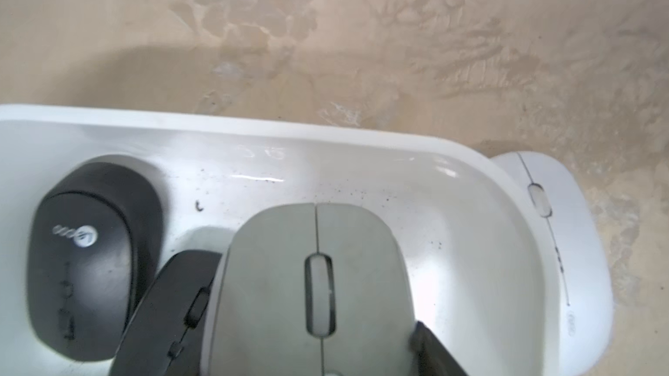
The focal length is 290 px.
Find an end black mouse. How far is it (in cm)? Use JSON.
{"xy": [98, 220], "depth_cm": 14.3}
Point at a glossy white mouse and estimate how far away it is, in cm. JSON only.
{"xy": [310, 371], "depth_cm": 7.5}
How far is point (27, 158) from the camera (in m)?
0.138
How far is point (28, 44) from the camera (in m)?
0.182
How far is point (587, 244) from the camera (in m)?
0.140
